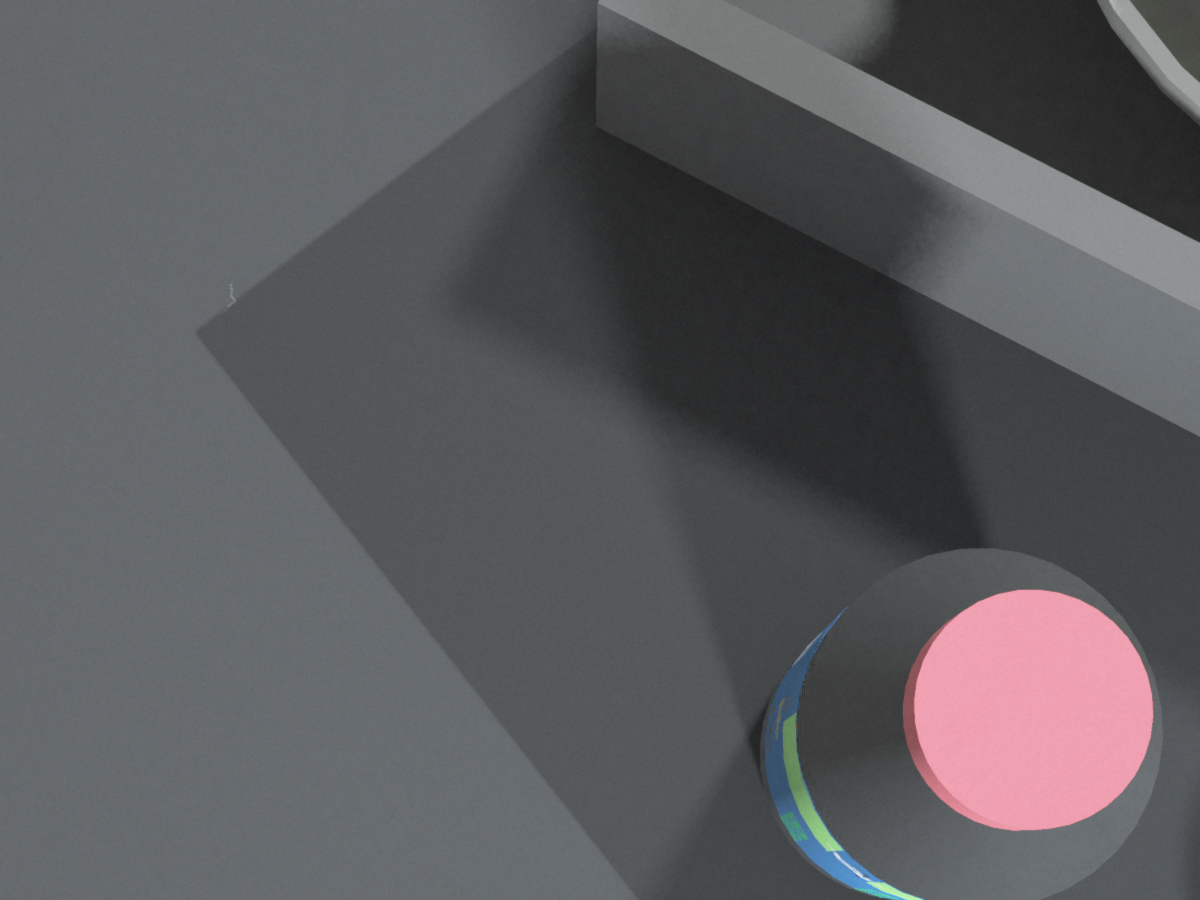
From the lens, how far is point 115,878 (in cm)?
50.0

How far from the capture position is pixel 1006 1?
521mm

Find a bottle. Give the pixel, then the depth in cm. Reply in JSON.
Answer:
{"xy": [965, 733], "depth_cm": 35.6}

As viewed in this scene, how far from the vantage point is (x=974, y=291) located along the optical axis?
0.496 meters

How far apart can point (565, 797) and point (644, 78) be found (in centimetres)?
12.7

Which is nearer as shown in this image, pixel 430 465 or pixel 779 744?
pixel 779 744

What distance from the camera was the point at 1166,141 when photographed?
20.37 inches

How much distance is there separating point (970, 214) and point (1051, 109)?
0.241ft

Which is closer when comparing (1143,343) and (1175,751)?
(1143,343)

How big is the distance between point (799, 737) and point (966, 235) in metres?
0.099

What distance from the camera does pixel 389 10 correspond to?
0.524 meters

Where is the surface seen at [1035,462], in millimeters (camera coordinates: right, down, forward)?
(78, 2, 512)

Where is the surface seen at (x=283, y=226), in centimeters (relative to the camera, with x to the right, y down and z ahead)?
(-5.8, -4.1, 51.8)

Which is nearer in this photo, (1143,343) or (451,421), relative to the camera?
(1143,343)

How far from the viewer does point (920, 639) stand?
38.0 centimetres

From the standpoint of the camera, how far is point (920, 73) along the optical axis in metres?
0.519

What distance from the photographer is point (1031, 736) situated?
14.03 inches

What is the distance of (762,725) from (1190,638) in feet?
0.256
